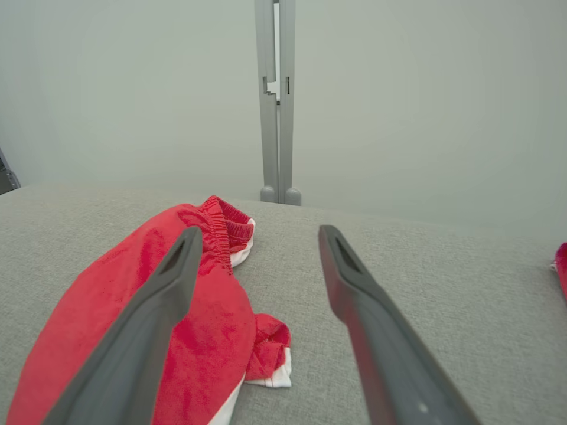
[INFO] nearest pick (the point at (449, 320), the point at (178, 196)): the point at (449, 320)
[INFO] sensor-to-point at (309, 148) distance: 0.68 m
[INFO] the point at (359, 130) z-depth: 0.64 m
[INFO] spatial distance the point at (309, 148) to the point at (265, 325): 0.53 m
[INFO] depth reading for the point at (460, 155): 0.62 m
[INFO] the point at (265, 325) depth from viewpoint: 0.21 m
